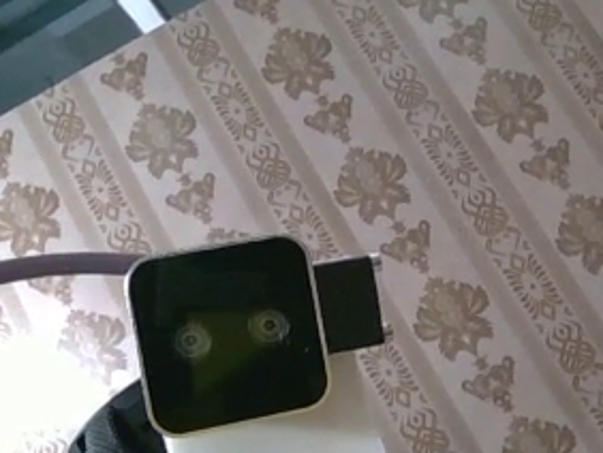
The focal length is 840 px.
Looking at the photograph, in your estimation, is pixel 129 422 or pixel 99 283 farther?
pixel 99 283

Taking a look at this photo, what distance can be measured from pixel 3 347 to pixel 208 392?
614 mm

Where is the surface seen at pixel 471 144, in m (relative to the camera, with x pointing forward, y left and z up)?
(0.728, -0.150, 0.073)

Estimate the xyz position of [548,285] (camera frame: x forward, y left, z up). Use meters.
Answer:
(0.690, -0.209, -0.050)

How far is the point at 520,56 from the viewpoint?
738mm

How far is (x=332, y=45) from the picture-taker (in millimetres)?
769

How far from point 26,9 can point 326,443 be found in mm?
3274

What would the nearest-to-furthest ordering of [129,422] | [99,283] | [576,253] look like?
[129,422] → [576,253] → [99,283]

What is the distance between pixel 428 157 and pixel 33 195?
0.358 meters

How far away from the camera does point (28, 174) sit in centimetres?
78.6

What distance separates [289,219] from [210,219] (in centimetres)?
7.0

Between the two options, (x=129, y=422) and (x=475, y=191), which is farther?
(x=475, y=191)

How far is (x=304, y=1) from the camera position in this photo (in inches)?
30.80

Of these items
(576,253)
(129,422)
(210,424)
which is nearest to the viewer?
(210,424)

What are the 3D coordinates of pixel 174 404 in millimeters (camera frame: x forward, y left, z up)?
(194, 29, -41)

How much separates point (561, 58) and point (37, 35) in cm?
272.9

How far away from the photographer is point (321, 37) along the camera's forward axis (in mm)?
772

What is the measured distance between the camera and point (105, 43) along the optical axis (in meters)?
3.087

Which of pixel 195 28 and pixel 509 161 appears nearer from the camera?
pixel 509 161

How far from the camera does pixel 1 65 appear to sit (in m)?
3.132

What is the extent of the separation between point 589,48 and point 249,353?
0.627 m

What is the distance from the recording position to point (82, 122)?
2.588 feet

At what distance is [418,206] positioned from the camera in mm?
724
